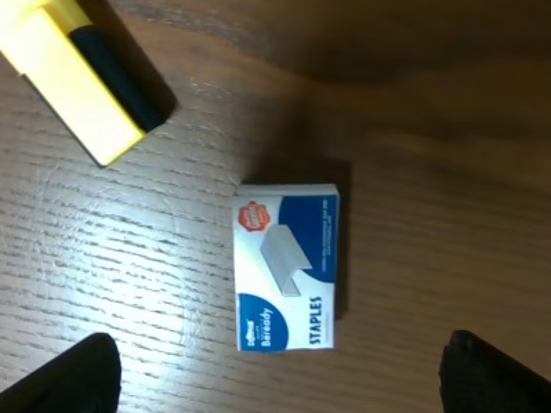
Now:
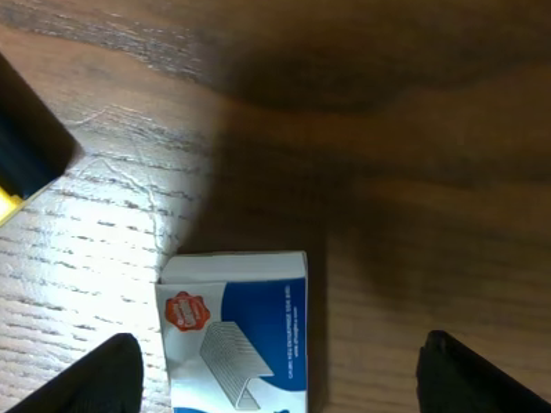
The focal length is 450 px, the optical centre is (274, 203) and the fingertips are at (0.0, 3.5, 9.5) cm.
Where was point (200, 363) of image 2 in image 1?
[260, 257]
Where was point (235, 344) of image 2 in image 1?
[286, 242]
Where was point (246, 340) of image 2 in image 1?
[294, 239]
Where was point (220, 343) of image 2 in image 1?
[275, 241]
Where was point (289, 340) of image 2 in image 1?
[324, 241]
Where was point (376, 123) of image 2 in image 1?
[389, 92]
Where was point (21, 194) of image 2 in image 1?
[144, 128]
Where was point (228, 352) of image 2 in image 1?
[280, 248]
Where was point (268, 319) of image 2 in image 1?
[310, 225]
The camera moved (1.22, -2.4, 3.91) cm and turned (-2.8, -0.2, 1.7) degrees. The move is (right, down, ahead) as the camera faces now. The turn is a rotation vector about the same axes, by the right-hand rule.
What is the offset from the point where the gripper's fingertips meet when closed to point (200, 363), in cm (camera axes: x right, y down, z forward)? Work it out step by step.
In image 1: (260, 257)
Lens distortion: small
Without the rotation = (260, 257) rotated by (2.8, 0.2, -1.7) degrees = (263, 235)
Disparity in y = 235 - 363 = -128 px
Pixels from centre = 235 - 203 = 32 px
Depth = (focal length · move down - pixels from centre · move ahead) / disparity = (450 · (-2.4) - 32 · 3.91) / (-128) = (-1080 - 125.12) / (-128) = -1205.12 / (-128) = 9.4 cm
Right of the camera = (x - centre x) · depth / focal length = (200 - 274) · 9.4 / 450 = -1.5 cm
Down from the camera = (y - centre y) · depth / focal length = (363 - 203) · 9.4 / 450 = 3.3 cm
From the fingertips = (right, down, depth) - fingertips = (-1.5, 3.3, 9.4) - (0.0, 3.5, 9.5) = (-1.5, -0.2, -0.1) cm
Is that point where the fingertips would close? yes
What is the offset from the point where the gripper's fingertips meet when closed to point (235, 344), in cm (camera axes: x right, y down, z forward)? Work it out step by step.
In image 1: (286, 242)
Lens distortion: small
Without the rotation = (286, 242) rotated by (2.8, 0.2, -1.7) degrees = (288, 220)
Disparity in y = 220 - 344 = -124 px
Pixels from centre = 220 - 203 = 17 px
Depth = (focal length · move down - pixels from centre · move ahead) / disparity = (450 · (-2.4) - 17 · 3.91) / (-124) = (-1080 - 66.47) / (-124) = -1146.47 / (-124) = 9.2 cm
Right of the camera = (x - centre x) · depth / focal length = (235 - 274) · 9.2 / 450 = -0.8 cm
Down from the camera = (y - centre y) · depth / focal length = (344 - 203) · 9.2 / 450 = 2.9 cm
From the fingertips = (right, down, depth) - fingertips = (-0.8, 2.9, 9.2) - (0.0, 3.5, 9.5) = (-0.8, -0.6, -0.3) cm
Is that point where the fingertips would close? yes
